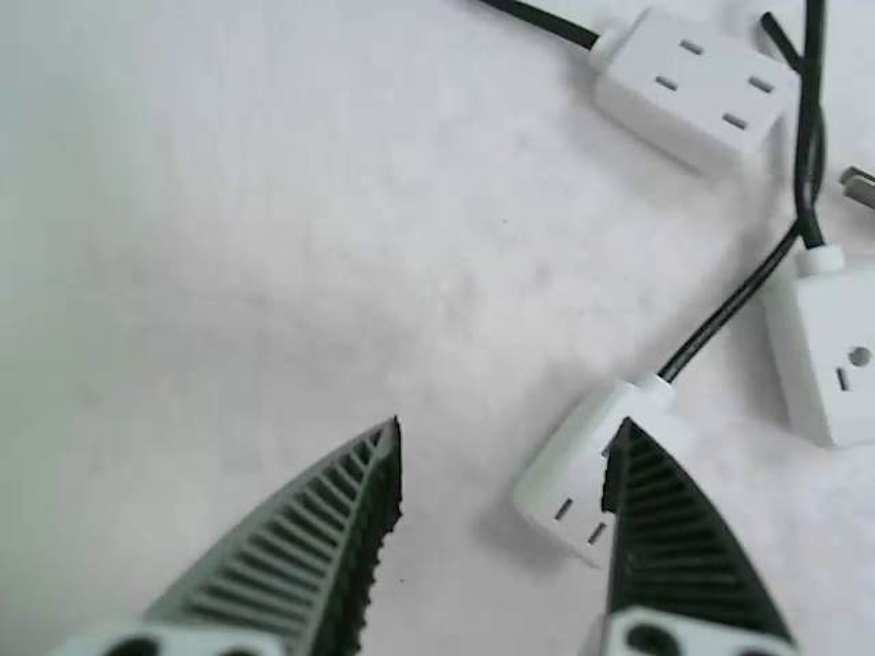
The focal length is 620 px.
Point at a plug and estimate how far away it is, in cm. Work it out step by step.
Pixel: (685, 85)
Edges: (597, 39), (767, 131)
Apparent size = √((767 − 597)² + (131 − 39)²) = 193 px
Physical size ≈ 5.6 cm
Depth = focal length × physical size ÷ apparent size = 620 × 5.6 ÷ 193 = 18.0 cm
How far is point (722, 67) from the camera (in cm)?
17.3
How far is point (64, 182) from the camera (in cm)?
20.7
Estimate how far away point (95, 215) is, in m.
0.206
